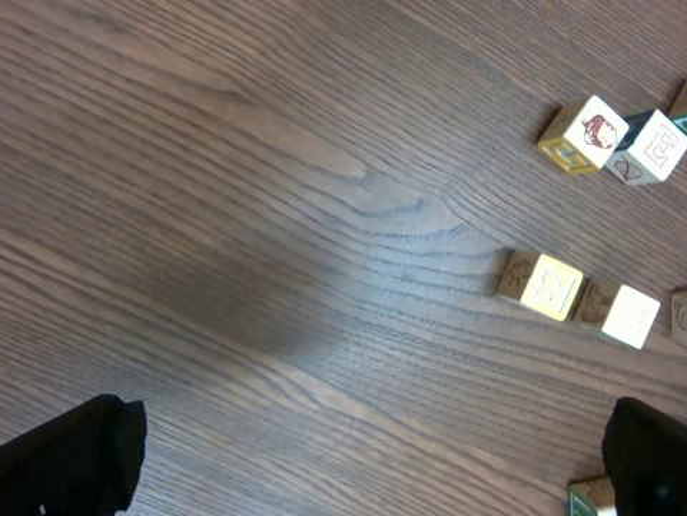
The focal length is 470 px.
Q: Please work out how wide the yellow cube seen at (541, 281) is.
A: roughly 1.7 in
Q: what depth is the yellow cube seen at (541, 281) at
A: roughly 10.3 in
